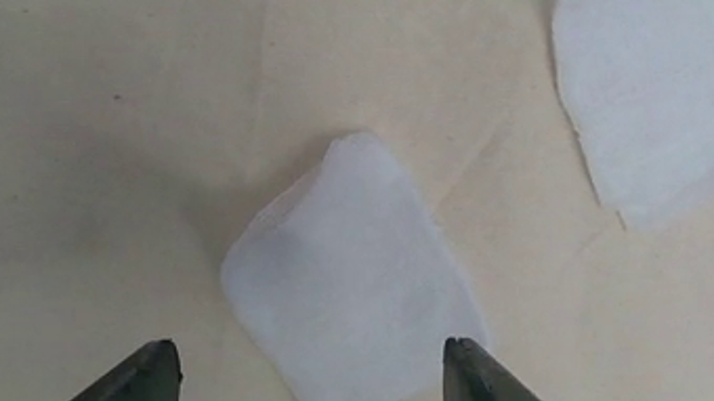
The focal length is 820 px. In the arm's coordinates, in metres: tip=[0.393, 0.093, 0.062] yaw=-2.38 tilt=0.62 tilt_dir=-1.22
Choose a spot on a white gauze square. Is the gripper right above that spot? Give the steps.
White gauze square: at (347, 286)
Going straight down, the gripper lands at: (268, 273)
Gap right in the image ≈ 0.019 m
Gap up in the image ≈ -0.005 m
Image right, in the arm's axes = (cos(yaw), sin(yaw)) = (cos(-2.38), sin(-2.38)) = (-0.724, -0.690)
Image up, in the arm's axes = (-sin(yaw), cos(yaw)) = (0.690, -0.724)
Move = gap right × image right + gap up × image up = 0.019 × (-0.724, -0.690) + (-0.005) × (0.690, -0.724) = (-0.017, -0.009) m
Goal = tip + move = (0.393, 0.093) + (-0.017, -0.009) = (0.376, 0.084) m
Distance to move = √((-0.017)² + (-0.009)²) = 0.019 m
Lined up (within 0.02 m)? 0.019 < 0.02, so yes
